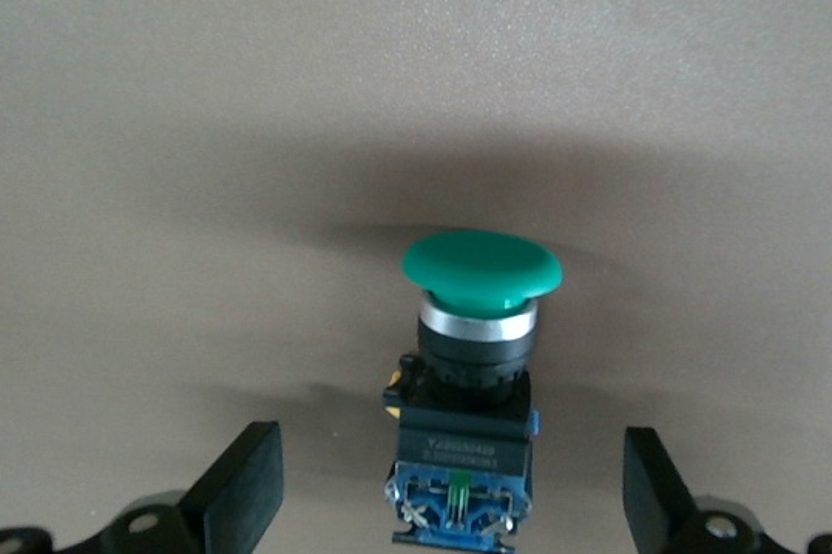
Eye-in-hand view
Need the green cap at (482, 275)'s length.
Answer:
3.8 centimeters.
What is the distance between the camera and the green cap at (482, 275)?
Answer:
14.2 centimeters.
